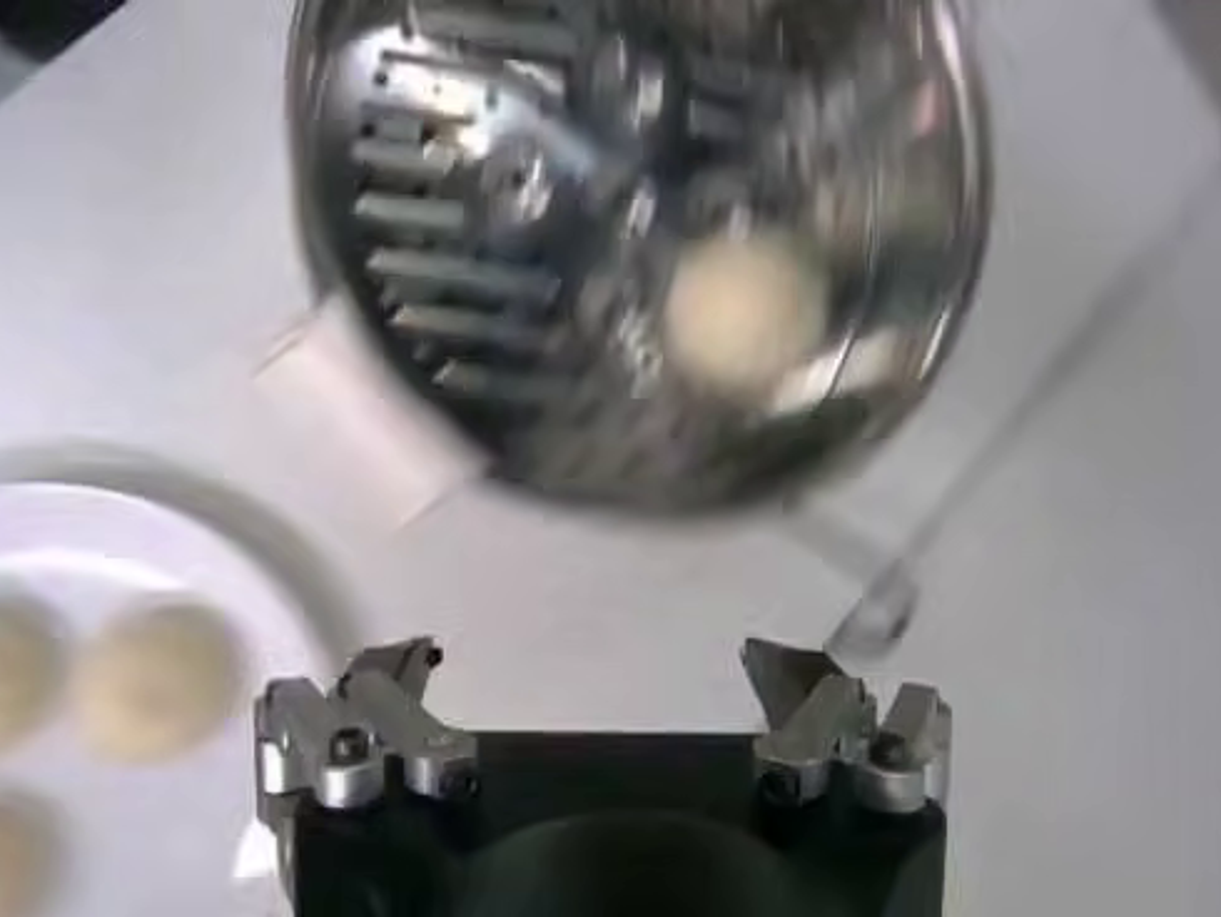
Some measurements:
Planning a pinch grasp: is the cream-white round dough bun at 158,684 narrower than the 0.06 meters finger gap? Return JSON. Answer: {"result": false}
